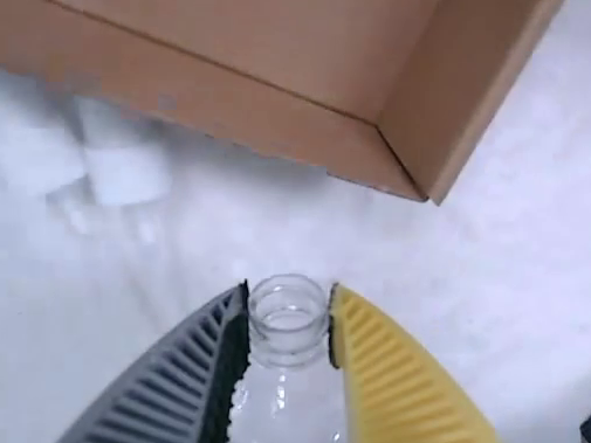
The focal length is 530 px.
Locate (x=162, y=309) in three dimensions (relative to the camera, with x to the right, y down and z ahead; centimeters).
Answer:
(-5.5, 3.6, 21.9)

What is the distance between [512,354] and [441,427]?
15.7cm

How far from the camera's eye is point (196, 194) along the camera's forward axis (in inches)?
7.50

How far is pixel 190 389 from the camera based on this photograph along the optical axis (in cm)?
9.8

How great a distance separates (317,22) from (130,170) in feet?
0.26

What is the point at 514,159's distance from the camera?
0.608ft

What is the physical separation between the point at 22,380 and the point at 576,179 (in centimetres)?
23.7

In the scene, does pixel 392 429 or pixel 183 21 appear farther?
pixel 183 21

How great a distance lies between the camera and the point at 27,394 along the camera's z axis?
23.6 centimetres

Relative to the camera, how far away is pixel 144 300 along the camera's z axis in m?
0.22

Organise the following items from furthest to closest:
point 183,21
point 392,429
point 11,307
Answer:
point 11,307 > point 183,21 > point 392,429

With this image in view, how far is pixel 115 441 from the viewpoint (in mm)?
86

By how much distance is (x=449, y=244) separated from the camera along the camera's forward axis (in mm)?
201

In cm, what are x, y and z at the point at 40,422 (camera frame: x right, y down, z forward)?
(-11.7, 9.2, 24.7)

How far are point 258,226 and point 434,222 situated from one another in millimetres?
65

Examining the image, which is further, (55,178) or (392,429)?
(55,178)

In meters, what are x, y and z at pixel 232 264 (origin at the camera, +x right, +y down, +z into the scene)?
(-0.025, 0.017, 0.209)

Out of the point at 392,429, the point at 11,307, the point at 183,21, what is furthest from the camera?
the point at 11,307

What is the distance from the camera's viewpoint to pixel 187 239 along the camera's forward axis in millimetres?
200

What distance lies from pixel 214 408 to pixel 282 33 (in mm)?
113

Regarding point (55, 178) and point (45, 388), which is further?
point (45, 388)

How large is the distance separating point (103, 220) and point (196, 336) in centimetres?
9.9

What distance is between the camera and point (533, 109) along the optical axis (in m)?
0.18
